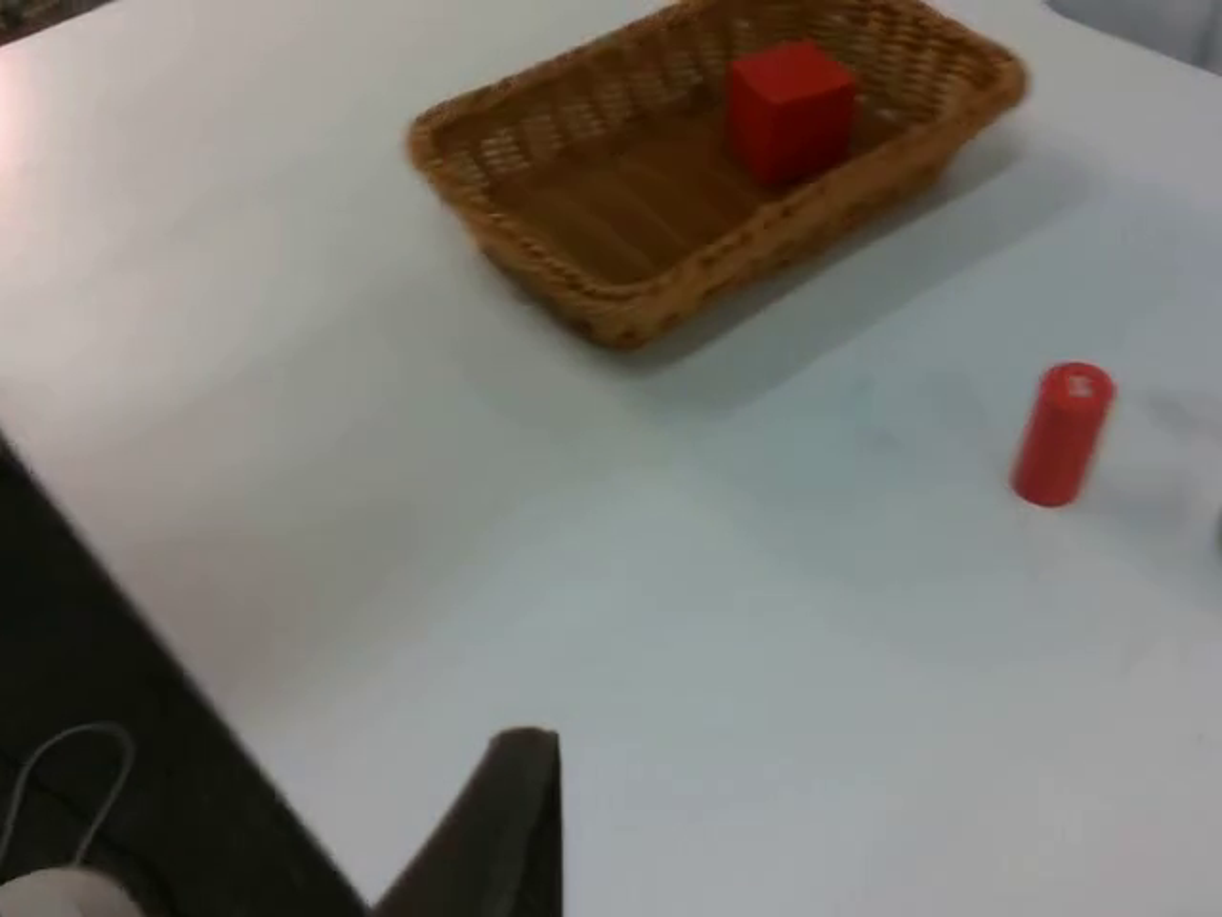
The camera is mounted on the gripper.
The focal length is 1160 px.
Given that the basket at (575,287) won't move, must the cylinder go left or right to reach it?
1: right
2: left
-> 2
The cube at (787,113) is the goal: which vertical direction on screen gets the basket at (575,287) there?
1: up
2: down
-> 1
With the basket at (575,287) as the reference, is the cube at (787,113) to its left or right in the image?
1: right
2: left
-> 1
